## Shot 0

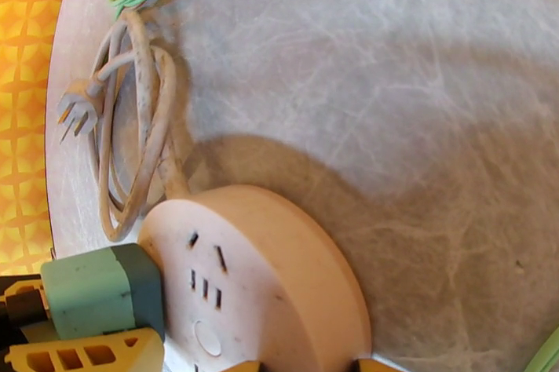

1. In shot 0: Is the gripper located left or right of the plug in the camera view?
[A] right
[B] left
A
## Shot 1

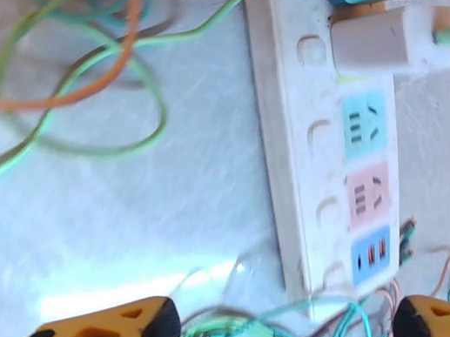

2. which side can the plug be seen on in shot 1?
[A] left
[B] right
B
